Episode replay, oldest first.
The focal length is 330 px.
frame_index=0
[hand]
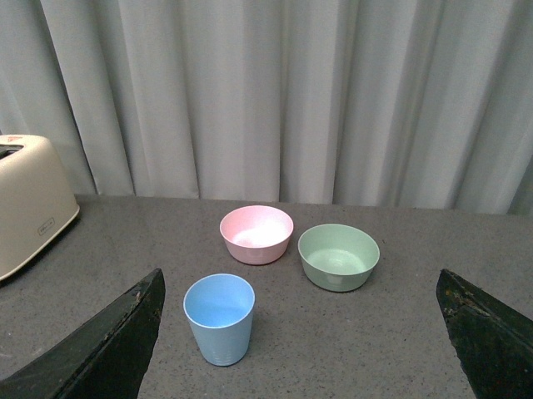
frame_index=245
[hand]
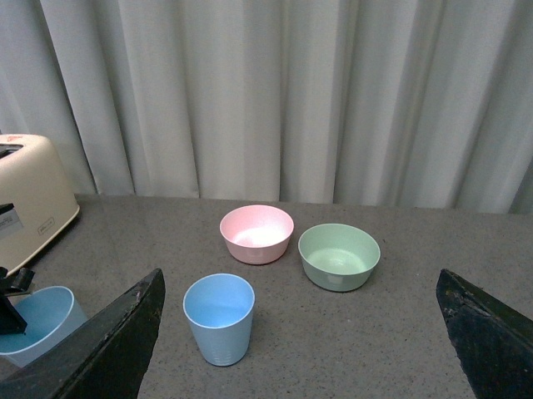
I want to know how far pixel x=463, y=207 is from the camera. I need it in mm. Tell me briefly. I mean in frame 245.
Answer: About 713 mm.
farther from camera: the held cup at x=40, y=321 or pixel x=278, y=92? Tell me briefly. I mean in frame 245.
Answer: Pixel x=278, y=92 is the farther one.
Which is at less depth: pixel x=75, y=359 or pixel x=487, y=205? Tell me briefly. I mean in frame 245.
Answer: Pixel x=75, y=359, I think.
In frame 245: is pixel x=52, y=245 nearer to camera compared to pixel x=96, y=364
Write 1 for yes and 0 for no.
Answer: 0
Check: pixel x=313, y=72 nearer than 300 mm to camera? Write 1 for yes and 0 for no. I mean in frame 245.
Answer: 0
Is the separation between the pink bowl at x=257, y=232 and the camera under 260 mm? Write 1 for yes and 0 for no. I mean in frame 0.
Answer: 0
